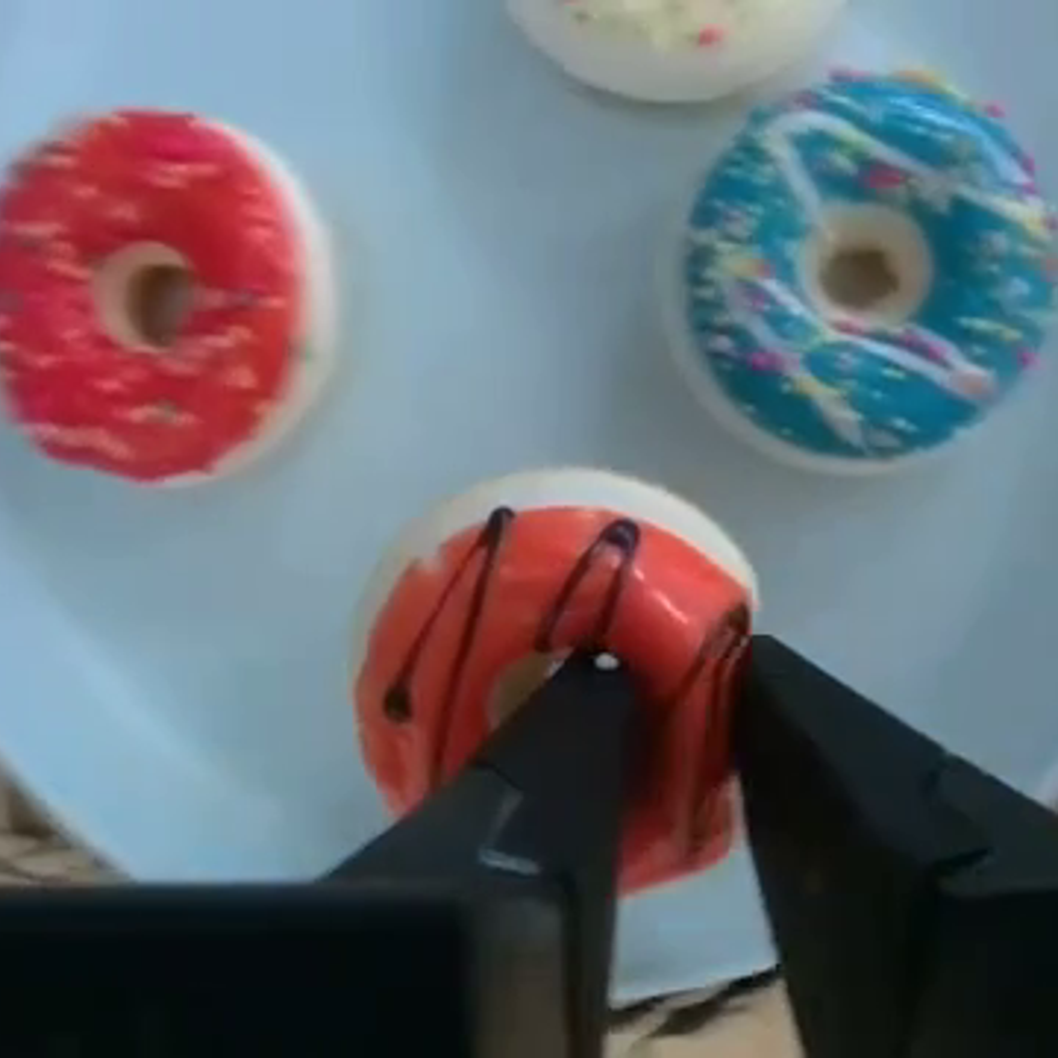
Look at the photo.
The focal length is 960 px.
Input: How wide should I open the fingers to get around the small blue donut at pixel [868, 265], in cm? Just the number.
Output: 4.6
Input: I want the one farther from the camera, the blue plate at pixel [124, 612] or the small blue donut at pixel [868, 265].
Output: blue plate
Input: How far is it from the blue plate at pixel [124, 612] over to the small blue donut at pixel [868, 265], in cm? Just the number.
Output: 11.7
